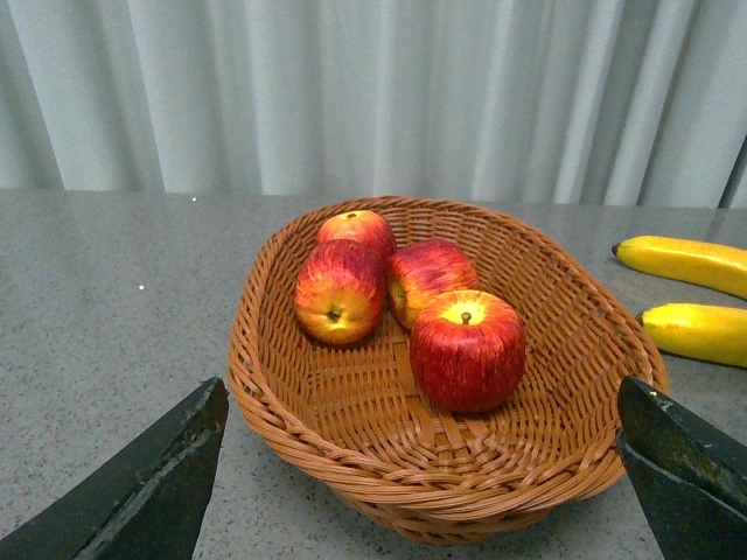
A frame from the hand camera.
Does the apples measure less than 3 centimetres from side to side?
no
